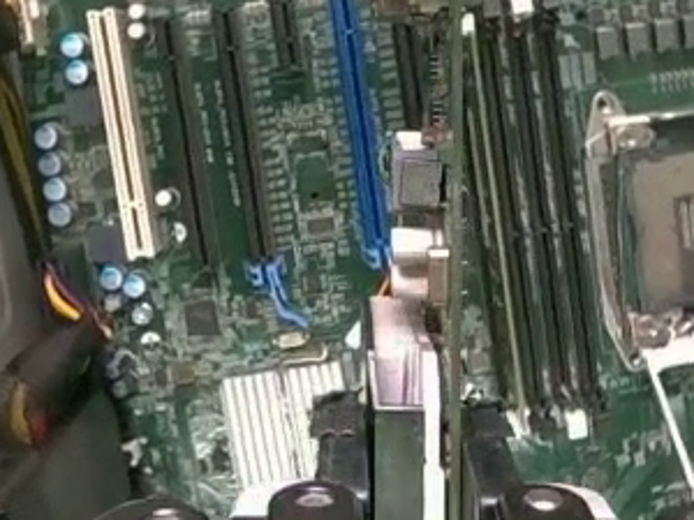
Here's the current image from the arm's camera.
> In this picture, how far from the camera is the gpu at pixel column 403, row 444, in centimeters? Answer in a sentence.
The depth of the gpu at pixel column 403, row 444 is 14.0 cm.
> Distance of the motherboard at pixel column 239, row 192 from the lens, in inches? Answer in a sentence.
Seen from the camera, the motherboard at pixel column 239, row 192 lies at a depth of 12.5 in.
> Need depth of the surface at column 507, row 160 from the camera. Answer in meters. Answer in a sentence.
The surface at column 507, row 160 appears at a camera distance of 0.319 m.
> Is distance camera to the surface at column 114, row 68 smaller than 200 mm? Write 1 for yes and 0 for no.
0
